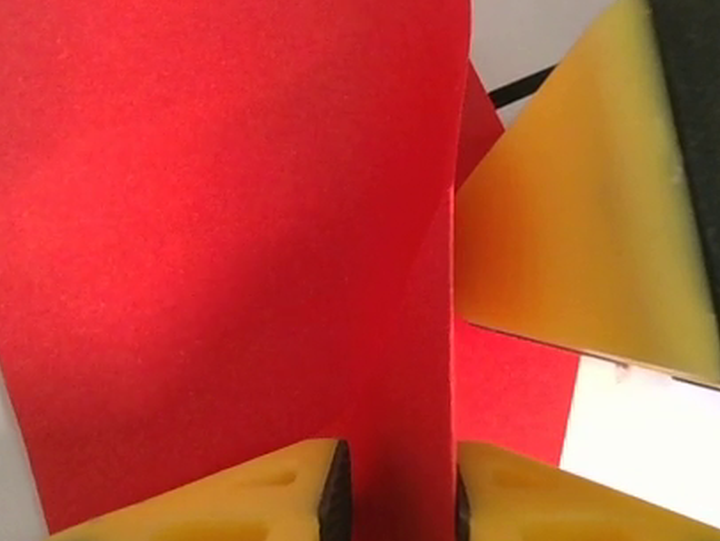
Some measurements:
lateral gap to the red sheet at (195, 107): left 3.3 cm
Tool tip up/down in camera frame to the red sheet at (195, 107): up
